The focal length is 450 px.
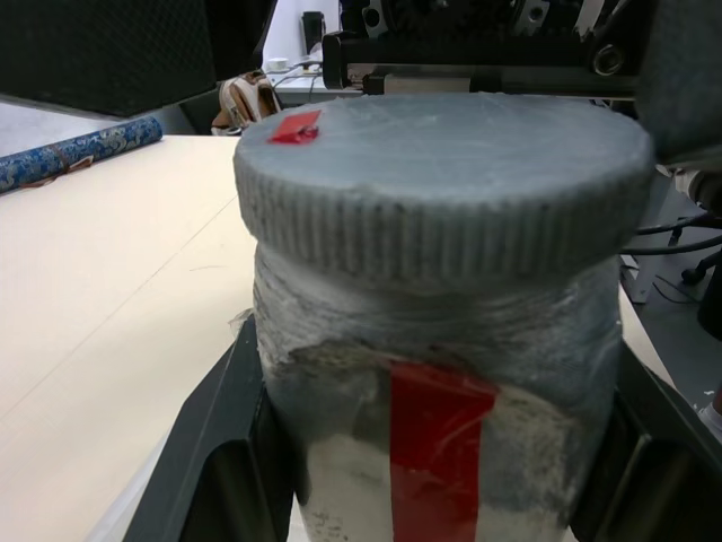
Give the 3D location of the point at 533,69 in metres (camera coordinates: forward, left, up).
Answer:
(0.094, -0.037, 0.043)

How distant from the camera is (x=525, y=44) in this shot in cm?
9.2

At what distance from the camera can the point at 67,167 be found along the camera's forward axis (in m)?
0.68

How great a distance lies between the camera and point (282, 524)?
7.1cm

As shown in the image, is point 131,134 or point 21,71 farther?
point 131,134

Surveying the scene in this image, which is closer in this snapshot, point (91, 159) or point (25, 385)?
point (25, 385)

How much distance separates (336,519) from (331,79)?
0.310 feet

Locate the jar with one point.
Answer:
(429, 373)

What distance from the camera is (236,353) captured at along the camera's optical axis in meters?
0.07

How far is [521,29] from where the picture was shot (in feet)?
0.30

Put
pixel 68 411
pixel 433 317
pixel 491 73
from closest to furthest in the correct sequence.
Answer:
pixel 433 317 < pixel 491 73 < pixel 68 411

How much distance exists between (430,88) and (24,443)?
0.954 ft

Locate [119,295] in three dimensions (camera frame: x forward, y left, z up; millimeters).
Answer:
(374, 202, -19)

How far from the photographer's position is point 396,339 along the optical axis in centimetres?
5.4

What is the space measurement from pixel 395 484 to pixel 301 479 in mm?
16

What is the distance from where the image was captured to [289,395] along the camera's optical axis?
61 mm

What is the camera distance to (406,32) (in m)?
0.10
